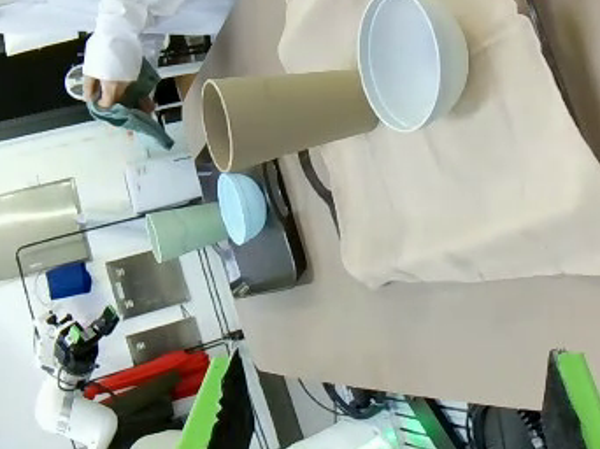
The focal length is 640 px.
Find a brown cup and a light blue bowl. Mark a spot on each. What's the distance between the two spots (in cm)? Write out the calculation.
Brown cup: at (260, 120), depth ≈ 54.9 cm
Light blue bowl: at (241, 193), depth ≈ 93.4 cm
Difference across the image ≈ 12.0 cm
Depth difference = 93.4 - 54.9 = 38.5 cm
Straight-line distance = √(difference across the image² + depth difference²) = √(12.0² + 38.5²) = 40.3 cm
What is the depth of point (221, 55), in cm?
102.0
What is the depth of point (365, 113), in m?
0.617
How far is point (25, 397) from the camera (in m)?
3.778
